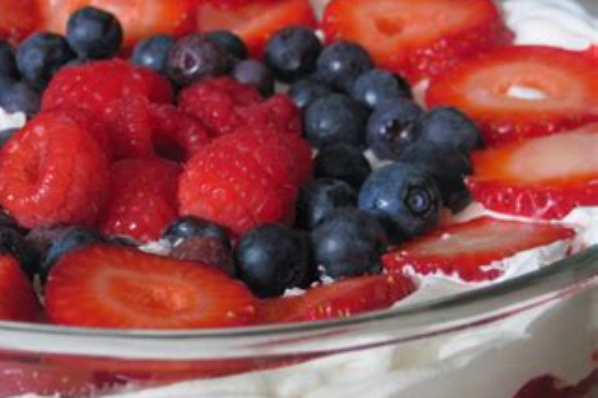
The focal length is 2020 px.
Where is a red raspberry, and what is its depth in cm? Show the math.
Pixel: (245, 178)
Endpoints: (180, 202), (311, 156)
Apparent size = sqrt((311 - 180)**2 + (202 - 156)**2) = 139 px
Real size ~ 2.6 cm
Distance from the camera = focal length * real size / apparent size = 2020 * 2.6 / 139 = 37.8 cm
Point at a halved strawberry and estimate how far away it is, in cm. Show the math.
Pixel: (142, 292)
Endpoints: (47, 283), (253, 301)
Apparent size = sqrt((253 - 47)**2 + (301 - 283)**2) = 207 px
Real size ~ 3.4 cm
Distance from the camera = focal length * real size / apparent size = 2020 * 3.4 / 207 = 33.2 cm
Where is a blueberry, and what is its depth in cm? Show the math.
Pixel: (402, 200)
Endpoints: (370, 176), (436, 225)
Apparent size = sqrt((436 - 370)**2 + (225 - 176)**2) = 82 px
Real size ~ 1.5 cm
Distance from the camera = focal length * real size / apparent size = 2020 * 1.5 / 82 = 37.0 cm
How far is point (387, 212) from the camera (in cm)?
37.3
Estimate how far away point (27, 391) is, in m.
0.309
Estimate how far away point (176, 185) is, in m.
0.383
